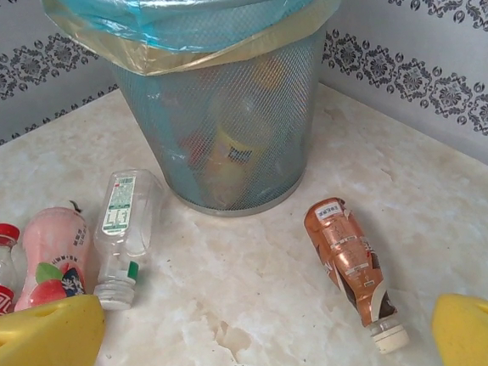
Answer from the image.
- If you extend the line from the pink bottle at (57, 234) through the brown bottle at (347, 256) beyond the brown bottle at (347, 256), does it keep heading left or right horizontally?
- Right.
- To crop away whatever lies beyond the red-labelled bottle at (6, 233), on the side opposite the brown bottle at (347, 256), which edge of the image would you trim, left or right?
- Left.
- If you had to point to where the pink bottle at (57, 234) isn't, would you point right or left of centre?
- Right.
